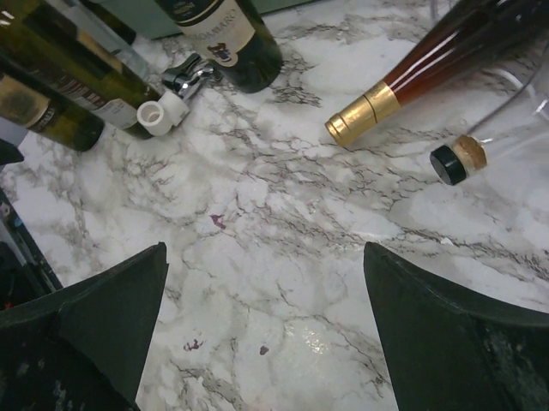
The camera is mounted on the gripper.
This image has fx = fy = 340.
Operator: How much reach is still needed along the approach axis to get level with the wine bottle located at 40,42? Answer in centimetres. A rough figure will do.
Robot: 26 cm
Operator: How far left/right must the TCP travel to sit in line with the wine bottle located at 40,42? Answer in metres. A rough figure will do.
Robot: left: 0.23 m
